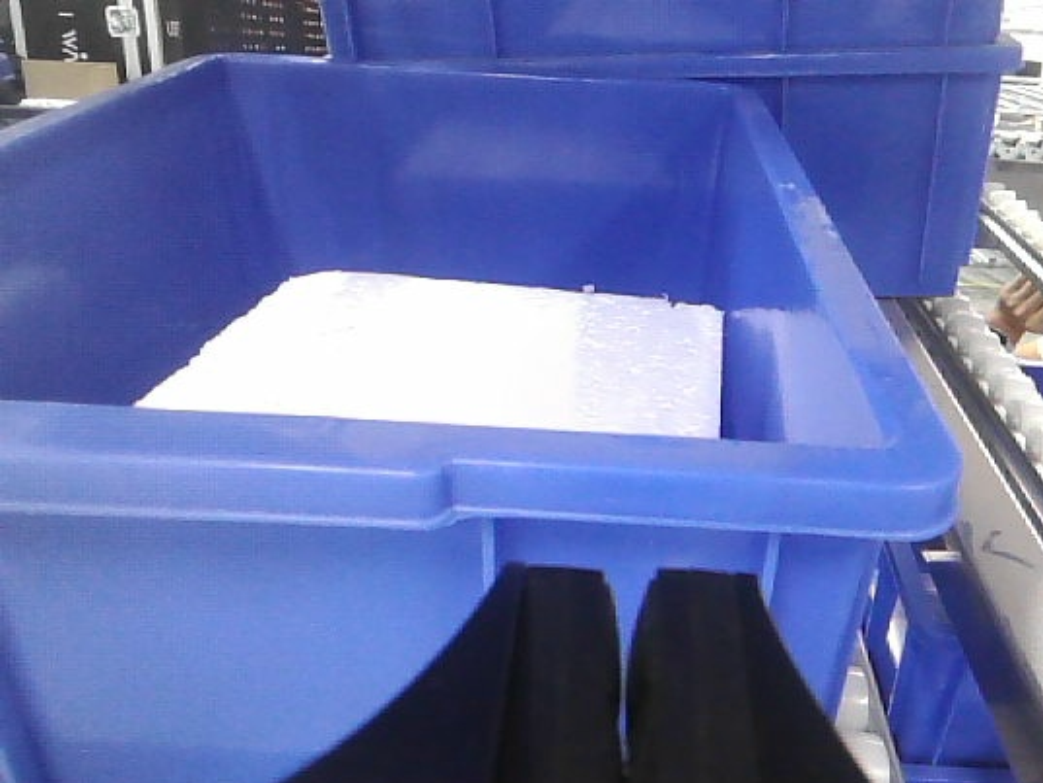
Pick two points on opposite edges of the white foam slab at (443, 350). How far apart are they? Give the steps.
Real size ≈ 24.4 cm
Endpoints: (214, 337), (720, 366)
Size in pixels = sqrt((720 - 214)^2 + (366 - 337)^2) = 507 px
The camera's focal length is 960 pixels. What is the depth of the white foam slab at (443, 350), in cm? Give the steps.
Depth = focal length * real size / size in pixels = 960 * 24.4 / 507 = 46.2 cm
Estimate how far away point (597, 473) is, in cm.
20.2
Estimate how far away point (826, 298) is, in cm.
29.8
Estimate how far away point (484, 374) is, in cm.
44.4
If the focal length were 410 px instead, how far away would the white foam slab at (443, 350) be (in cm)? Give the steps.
Depth = focal length * real size / size in pixels = 410 * 24.4 / 507 = 19.7 cm
